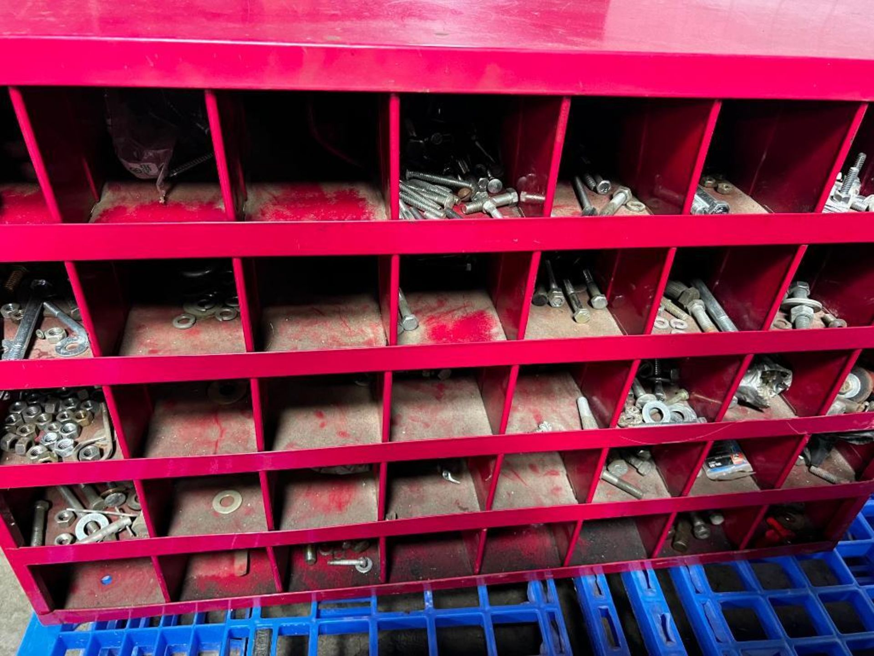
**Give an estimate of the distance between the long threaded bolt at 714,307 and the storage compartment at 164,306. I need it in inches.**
Somewhere around 16.9 in.

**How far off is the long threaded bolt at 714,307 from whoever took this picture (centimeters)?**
That's 62.5 cm.

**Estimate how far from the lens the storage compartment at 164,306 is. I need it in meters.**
Roughly 0.580 m from the viewpoint.

